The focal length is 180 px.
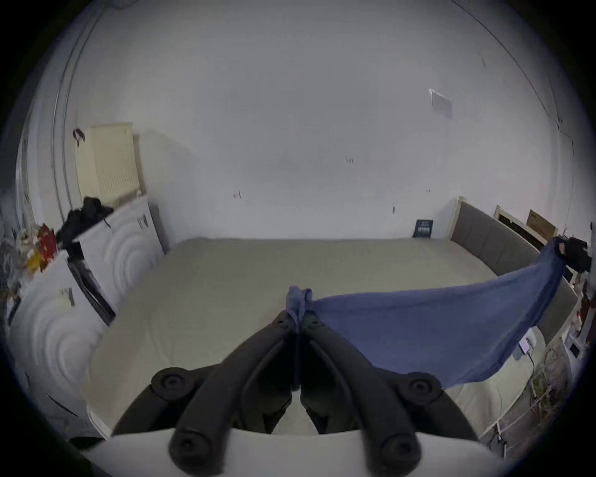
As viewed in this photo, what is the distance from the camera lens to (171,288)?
64.0cm

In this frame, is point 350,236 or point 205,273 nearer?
point 205,273

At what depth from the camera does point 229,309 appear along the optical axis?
578 millimetres

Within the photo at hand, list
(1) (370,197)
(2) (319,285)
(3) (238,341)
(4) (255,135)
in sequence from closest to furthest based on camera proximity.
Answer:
(3) (238,341), (2) (319,285), (4) (255,135), (1) (370,197)

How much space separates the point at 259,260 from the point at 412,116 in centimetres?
123.1

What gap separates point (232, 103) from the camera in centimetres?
71.9

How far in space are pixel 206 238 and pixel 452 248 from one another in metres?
1.691

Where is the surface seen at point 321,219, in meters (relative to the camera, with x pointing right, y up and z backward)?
(0.137, 0.119, -1.059)

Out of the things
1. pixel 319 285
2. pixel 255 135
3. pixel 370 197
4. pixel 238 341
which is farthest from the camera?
pixel 370 197

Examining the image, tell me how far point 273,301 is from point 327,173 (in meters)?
0.717

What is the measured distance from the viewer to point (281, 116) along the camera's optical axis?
0.775m

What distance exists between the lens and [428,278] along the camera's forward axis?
696 mm

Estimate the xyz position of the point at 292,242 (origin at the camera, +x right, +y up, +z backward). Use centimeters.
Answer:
(-3.3, -1.7, -103.4)

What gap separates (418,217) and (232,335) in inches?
51.24

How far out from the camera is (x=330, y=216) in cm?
105.0

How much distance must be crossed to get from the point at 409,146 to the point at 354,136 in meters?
0.372

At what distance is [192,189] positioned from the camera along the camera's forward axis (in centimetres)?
93.5

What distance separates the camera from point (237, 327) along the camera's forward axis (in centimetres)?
51.2

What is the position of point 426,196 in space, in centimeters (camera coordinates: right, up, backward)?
(88.8, 29.8, -99.3)

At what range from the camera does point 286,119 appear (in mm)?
783

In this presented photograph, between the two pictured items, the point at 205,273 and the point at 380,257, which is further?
the point at 380,257

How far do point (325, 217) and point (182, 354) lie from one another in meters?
0.980

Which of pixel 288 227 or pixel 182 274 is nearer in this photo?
pixel 182 274
